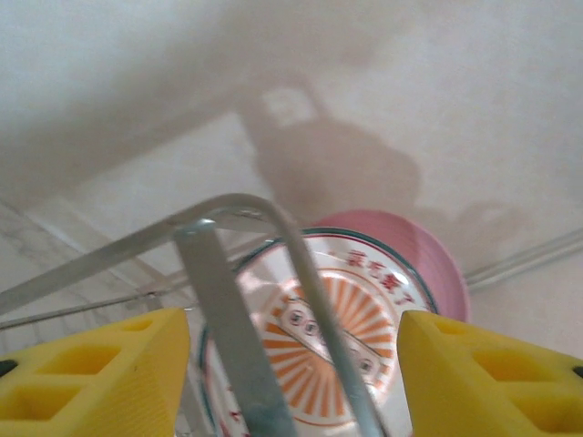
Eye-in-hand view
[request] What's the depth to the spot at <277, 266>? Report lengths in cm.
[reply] 25.9
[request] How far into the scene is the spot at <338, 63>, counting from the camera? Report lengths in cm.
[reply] 42.7
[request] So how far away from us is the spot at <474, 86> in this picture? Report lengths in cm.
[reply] 47.5
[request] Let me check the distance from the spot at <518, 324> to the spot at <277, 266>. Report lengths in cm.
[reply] 75.0
